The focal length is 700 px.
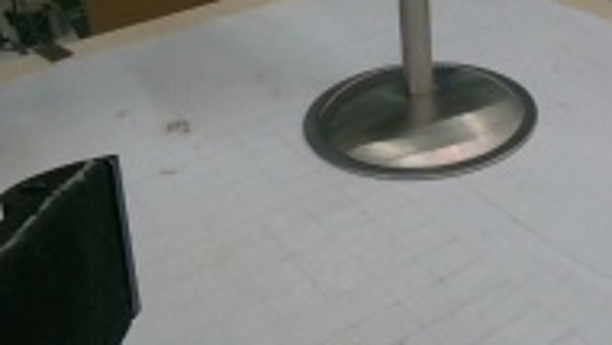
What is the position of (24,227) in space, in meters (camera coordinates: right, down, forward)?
(-0.028, 0.006, 0.074)

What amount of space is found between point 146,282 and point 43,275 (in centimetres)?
27.4

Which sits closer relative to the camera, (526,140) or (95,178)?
(95,178)

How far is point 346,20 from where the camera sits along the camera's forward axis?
599mm

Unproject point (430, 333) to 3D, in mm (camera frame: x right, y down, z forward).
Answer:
(52, 66, 286)

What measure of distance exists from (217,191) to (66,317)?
12.70 inches

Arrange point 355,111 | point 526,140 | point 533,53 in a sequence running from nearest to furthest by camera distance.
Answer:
point 526,140 < point 355,111 < point 533,53

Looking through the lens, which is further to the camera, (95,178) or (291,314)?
(291,314)

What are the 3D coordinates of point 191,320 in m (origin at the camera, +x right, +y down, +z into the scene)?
(-0.049, 0.065, 0.316)

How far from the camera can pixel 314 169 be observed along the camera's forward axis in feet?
1.33

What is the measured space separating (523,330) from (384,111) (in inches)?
7.62

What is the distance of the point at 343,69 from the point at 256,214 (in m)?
0.18

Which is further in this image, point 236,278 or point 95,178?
point 236,278

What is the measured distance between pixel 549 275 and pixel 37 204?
0.27 meters

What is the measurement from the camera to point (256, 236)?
36.1cm

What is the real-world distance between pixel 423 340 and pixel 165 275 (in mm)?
132

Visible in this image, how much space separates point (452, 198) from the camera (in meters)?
0.36

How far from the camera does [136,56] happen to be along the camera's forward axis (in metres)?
0.59

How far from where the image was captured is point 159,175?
1.404 ft

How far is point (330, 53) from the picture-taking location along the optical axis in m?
0.55

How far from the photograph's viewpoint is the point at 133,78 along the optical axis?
55.6 centimetres

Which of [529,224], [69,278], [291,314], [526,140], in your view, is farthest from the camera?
[526,140]

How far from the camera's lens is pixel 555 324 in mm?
278
